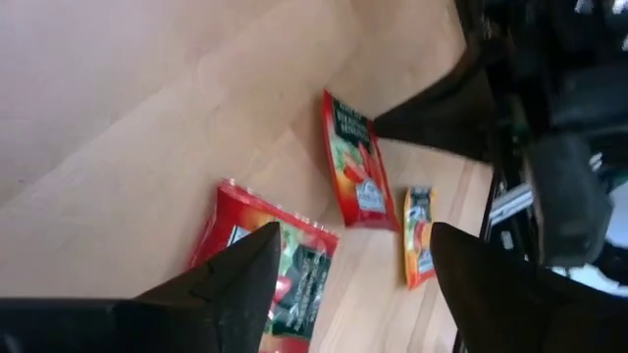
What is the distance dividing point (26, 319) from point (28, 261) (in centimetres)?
6.5

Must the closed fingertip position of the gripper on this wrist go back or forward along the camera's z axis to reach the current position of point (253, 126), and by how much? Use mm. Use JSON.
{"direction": "forward", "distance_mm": 30}

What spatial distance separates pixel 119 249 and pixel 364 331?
154mm

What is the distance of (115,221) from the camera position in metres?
0.10

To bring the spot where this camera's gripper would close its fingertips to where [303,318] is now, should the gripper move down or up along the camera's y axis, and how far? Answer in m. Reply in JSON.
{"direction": "down", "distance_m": 0.048}

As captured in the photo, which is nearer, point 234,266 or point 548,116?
point 234,266

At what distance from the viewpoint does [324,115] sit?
0.572 ft

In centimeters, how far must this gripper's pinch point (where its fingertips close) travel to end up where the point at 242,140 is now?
6.1

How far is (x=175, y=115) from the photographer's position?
0.11m

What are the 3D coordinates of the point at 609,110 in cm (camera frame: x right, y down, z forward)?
(12.9, -3.1, 13.9)

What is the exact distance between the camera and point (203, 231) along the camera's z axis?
0.12 m

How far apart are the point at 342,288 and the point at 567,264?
0.11 m

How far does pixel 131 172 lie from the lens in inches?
4.03

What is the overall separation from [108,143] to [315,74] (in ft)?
0.35

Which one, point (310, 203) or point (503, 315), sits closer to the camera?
point (503, 315)

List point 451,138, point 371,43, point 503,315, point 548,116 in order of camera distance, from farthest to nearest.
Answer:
1. point 371,43
2. point 451,138
3. point 548,116
4. point 503,315

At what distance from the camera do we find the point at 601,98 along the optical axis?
0.14 m

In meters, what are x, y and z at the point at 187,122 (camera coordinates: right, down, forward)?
(-0.048, -0.021, 0.117)

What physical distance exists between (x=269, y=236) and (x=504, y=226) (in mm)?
551

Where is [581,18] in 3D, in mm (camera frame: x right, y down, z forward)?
(107, -66, 128)

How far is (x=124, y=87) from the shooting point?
102 mm

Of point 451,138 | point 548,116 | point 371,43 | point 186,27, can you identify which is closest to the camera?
point 186,27

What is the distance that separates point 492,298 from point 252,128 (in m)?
0.11

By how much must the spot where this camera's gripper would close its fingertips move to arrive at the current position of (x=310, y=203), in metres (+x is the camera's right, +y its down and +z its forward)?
(-0.013, -0.007, 0.055)

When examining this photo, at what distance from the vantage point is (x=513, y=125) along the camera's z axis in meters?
0.15

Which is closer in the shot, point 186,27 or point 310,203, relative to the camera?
point 186,27

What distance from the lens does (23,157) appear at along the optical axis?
0.272 feet
